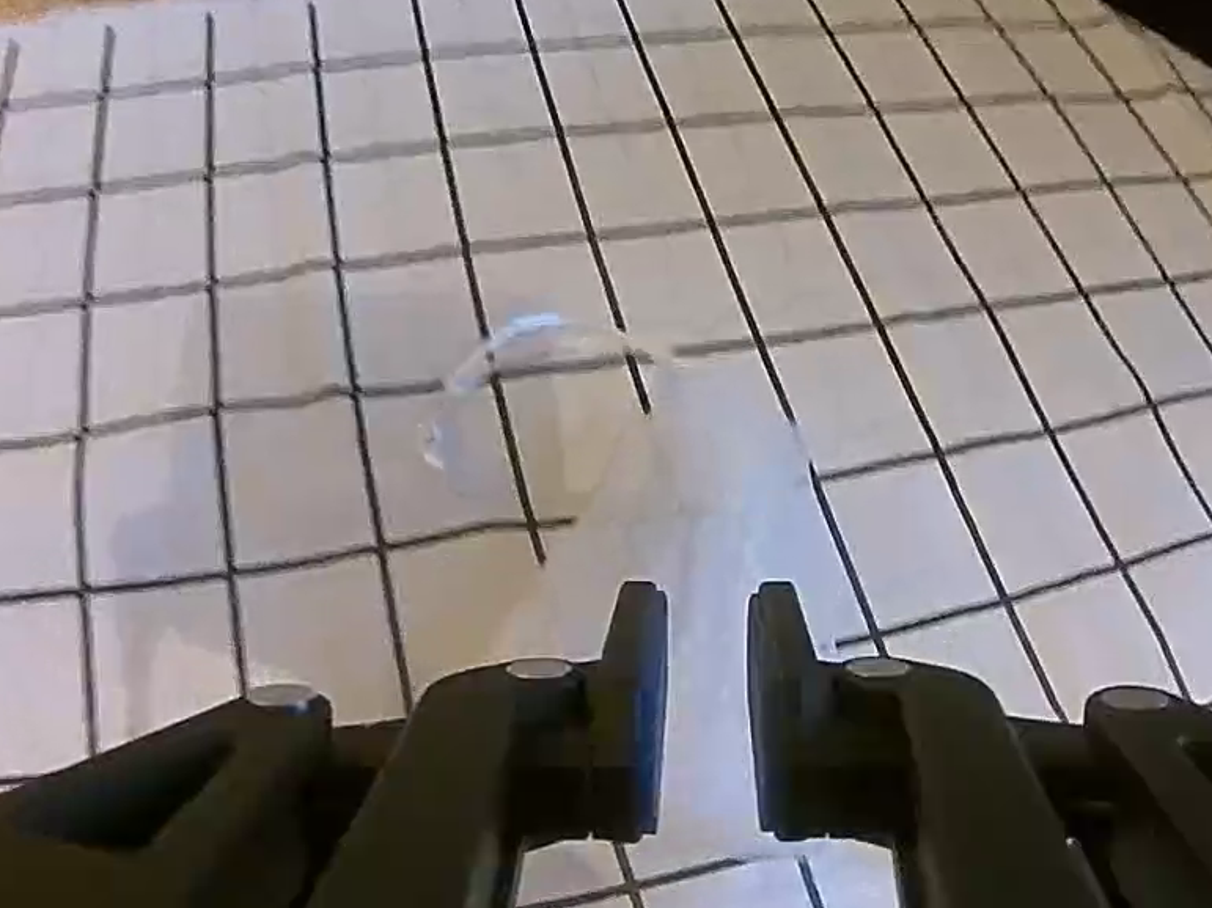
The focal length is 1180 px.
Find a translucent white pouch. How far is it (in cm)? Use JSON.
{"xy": [703, 506], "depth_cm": 29.6}
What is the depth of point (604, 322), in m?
0.328
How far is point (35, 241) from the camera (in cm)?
31.3
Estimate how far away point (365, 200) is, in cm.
34.5
